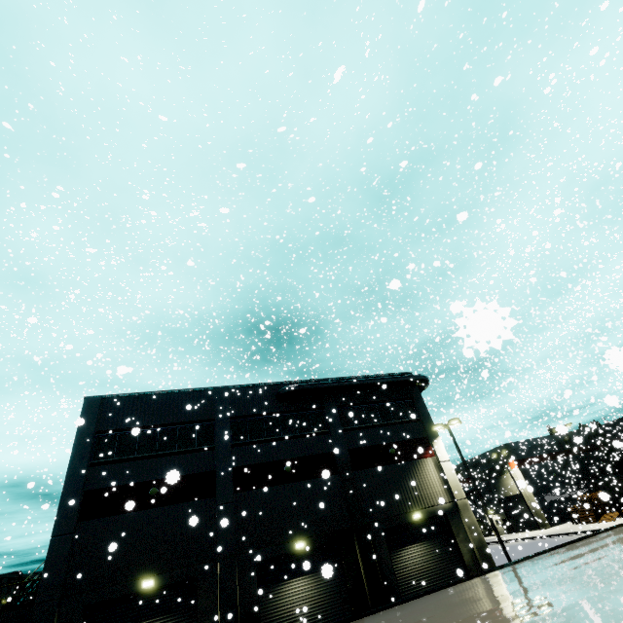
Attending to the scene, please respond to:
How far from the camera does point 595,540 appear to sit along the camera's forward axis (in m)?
3.52

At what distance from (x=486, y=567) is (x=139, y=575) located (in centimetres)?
1622

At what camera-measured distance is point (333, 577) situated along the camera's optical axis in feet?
58.8

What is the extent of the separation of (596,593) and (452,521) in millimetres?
24162

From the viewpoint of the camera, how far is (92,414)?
1962cm

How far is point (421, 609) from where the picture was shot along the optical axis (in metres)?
2.58

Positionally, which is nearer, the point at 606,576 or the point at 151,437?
the point at 606,576

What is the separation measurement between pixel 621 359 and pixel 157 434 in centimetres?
2320

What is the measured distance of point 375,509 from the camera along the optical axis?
20.4 meters

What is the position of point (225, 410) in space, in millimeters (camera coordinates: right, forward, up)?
(-6037, 21828, -6924)

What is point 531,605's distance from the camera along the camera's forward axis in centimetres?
203

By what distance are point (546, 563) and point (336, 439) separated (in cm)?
2058

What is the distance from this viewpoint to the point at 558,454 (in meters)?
49.6

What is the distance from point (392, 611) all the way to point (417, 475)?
75.1 ft

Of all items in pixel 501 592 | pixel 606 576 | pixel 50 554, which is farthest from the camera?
pixel 50 554

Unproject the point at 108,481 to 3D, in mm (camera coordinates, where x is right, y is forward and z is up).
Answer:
(-11636, 17859, -9739)

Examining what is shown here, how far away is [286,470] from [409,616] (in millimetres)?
19803

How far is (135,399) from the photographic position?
21.0 m

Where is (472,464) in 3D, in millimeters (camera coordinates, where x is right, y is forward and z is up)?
(27863, 53875, -26517)

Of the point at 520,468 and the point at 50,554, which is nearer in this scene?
the point at 50,554

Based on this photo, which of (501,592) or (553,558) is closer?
(501,592)

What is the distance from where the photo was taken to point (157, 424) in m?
20.3

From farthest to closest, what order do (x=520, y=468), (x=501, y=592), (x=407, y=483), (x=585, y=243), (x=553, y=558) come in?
(x=520, y=468) > (x=407, y=483) > (x=585, y=243) > (x=553, y=558) > (x=501, y=592)
